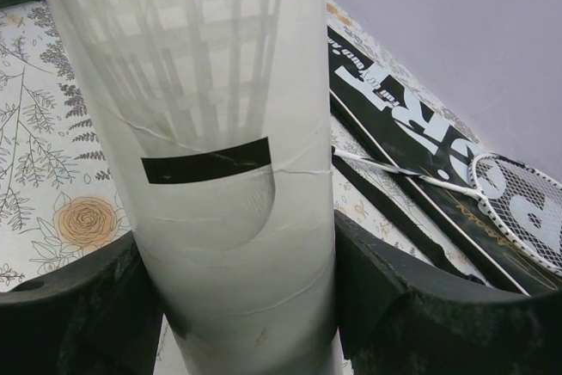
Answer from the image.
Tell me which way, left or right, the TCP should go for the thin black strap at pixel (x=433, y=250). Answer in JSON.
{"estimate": "right"}
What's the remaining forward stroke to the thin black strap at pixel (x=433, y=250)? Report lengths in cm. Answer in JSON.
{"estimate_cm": 9.7}
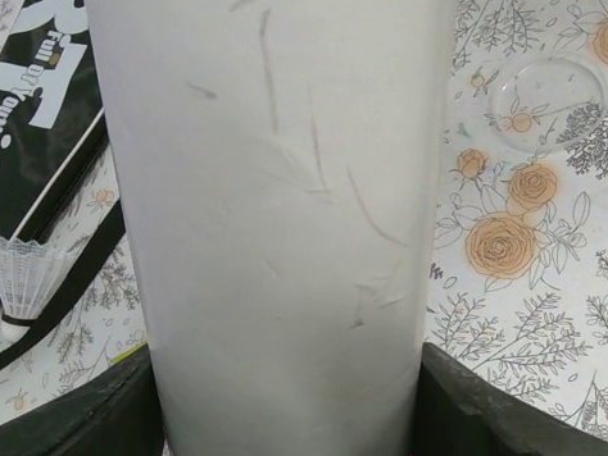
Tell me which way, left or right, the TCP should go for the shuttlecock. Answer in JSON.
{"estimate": "left"}
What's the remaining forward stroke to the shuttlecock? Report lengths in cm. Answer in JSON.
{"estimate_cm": 19.6}
